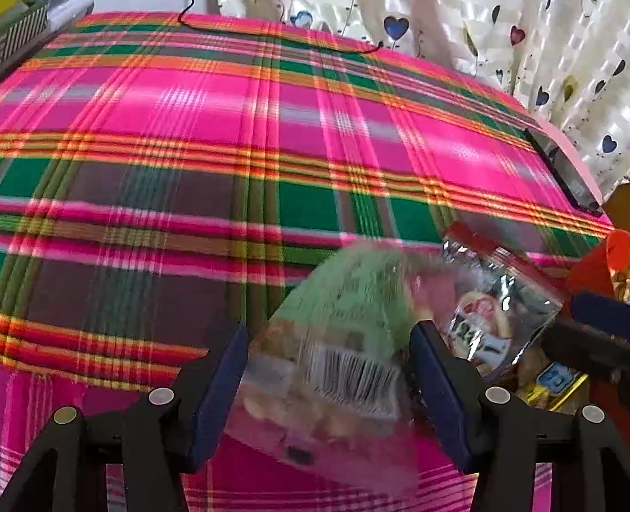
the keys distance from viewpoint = No keys in this image.
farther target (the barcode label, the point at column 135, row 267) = The point at column 135, row 267.
